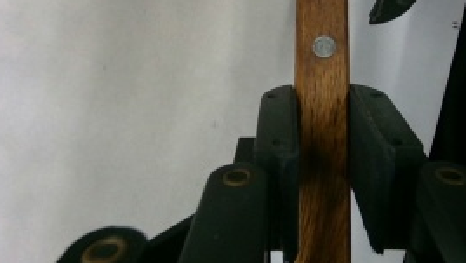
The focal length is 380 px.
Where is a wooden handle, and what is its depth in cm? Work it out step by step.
Position in the image: (322, 74)
Edges: (296, 90), (346, 90)
Span in the image = 346 - 296 = 50 px
Actual span ≈ 1.2 cm
Depth = focal length × actual span / span in the image = 380 × 1.2 / 50 = 9.1 cm
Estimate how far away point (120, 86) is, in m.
0.165
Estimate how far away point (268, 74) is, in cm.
15.9
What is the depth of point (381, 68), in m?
0.154
